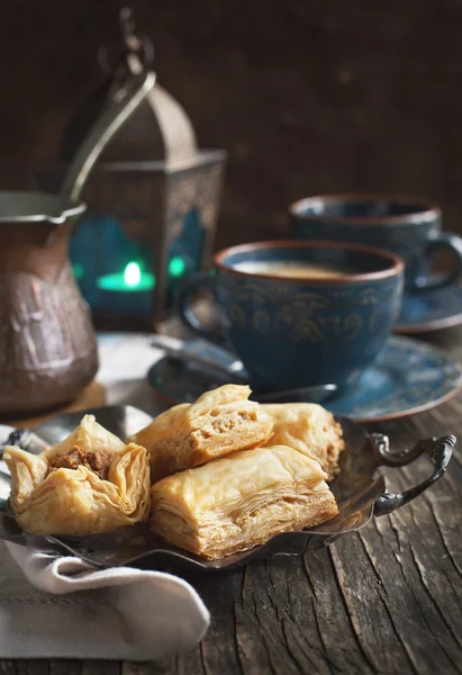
Looking at this picture, how long is the blue ceramic cup near (301, 308) in inches? 4.0
What's the biggest dimension of the phyllo dough near (241, 502) in inches? 2.5
Tell me how wide the metal lantern is. Measure in inches. 3.8
Would you mind estimating how wide the phyllo dough near (241, 502) is in inches? 1.3
Quick question, how long is the metal lantern in inches? 6.7
